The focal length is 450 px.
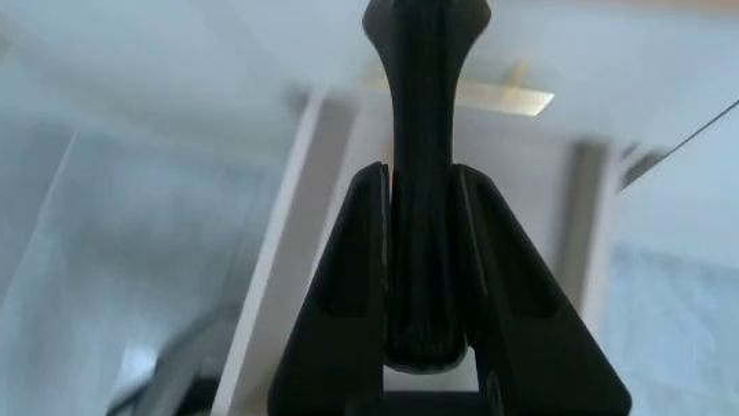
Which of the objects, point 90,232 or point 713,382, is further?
point 90,232

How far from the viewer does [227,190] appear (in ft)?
3.604

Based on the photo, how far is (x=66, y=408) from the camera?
1114 millimetres

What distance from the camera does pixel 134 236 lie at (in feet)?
3.728

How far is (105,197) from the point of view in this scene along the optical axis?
1172 mm

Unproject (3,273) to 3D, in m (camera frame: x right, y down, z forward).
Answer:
(-0.891, 0.158, 1.130)

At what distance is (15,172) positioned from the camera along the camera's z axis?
42.95 inches

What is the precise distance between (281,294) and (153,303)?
68.2 centimetres

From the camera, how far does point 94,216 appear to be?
3.842 feet

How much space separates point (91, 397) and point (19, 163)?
584 millimetres

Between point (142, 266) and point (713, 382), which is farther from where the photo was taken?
point (142, 266)

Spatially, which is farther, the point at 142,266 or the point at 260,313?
the point at 142,266

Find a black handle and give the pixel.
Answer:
(423, 28)

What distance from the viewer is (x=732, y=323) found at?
805 mm

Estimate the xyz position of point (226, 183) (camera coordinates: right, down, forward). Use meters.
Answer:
(-0.346, -0.059, 1.103)

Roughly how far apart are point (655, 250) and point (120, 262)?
1201 mm

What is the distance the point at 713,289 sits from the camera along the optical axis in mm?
818

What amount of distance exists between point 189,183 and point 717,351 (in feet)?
3.877
